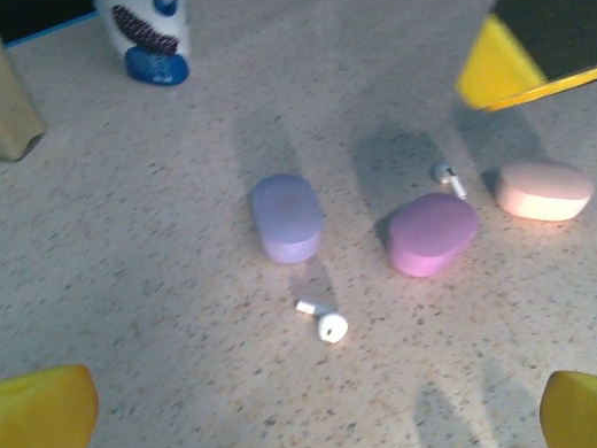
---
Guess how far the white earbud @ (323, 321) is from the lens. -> 23.5 cm
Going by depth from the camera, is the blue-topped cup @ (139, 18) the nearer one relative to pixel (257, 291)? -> nope
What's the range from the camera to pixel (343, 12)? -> 51.1 cm
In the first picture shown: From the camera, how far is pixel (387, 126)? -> 36.5 cm
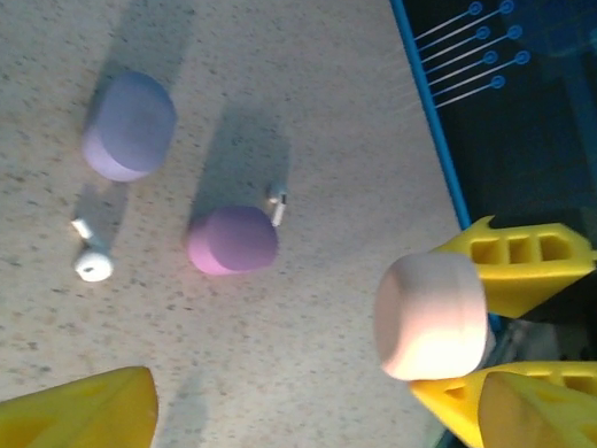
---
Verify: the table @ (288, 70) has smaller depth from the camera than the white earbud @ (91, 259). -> nope
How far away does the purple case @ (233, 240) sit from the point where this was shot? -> 26.2 cm
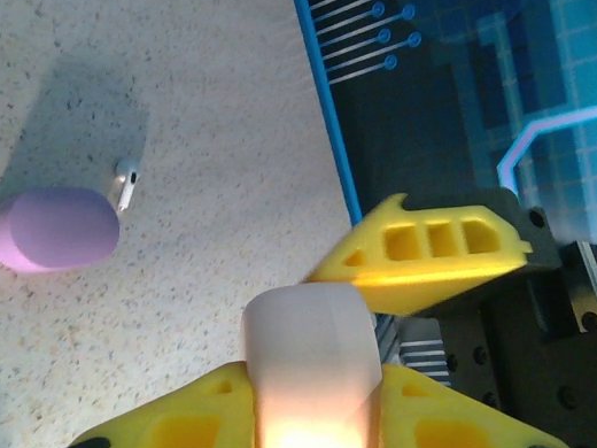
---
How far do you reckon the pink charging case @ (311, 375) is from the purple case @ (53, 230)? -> 17.8 cm
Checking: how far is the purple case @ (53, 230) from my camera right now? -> 21.1 cm
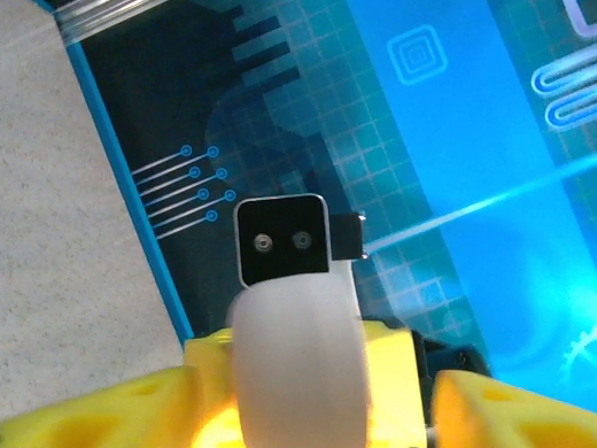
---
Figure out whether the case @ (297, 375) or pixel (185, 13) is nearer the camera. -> the case @ (297, 375)
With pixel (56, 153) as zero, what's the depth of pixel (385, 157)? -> 15.6 cm
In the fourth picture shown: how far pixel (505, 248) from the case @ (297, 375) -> 63.9 cm
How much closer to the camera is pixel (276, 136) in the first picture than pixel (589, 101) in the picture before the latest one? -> 18.4 cm
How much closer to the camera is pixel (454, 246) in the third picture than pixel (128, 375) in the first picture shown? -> 9.9 cm
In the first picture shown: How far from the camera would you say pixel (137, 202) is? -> 30.8 cm
